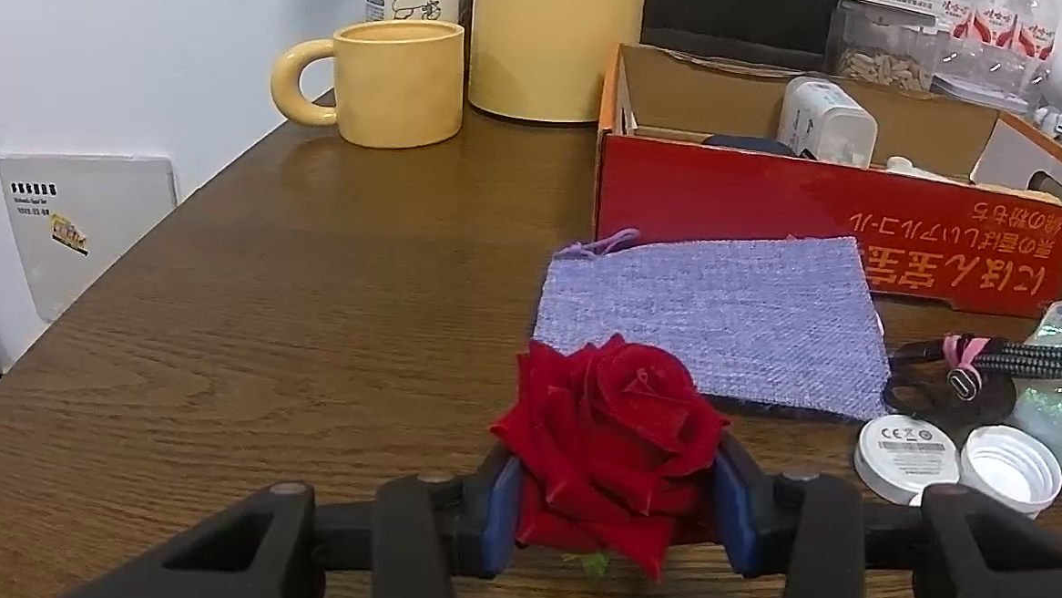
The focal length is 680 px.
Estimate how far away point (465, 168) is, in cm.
42.7
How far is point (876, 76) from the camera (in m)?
0.620
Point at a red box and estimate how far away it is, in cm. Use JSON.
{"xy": [808, 218], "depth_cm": 30.1}
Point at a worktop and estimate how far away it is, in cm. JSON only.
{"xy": [261, 309], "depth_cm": 27.0}
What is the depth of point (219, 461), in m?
0.193
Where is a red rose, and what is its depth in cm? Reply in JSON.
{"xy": [617, 437], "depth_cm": 13.0}
